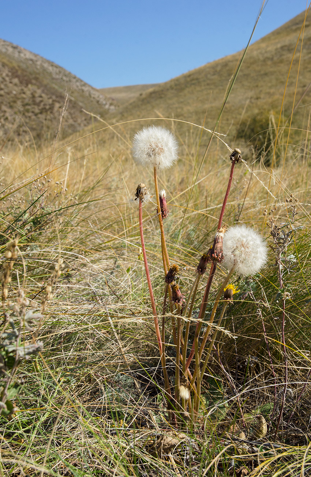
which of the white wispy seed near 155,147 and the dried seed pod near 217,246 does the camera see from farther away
white wispy seed
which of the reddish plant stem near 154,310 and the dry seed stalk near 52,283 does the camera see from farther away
reddish plant stem
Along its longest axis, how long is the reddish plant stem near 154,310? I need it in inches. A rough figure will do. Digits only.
8
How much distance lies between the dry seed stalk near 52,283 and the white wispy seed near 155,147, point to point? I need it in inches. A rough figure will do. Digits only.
7
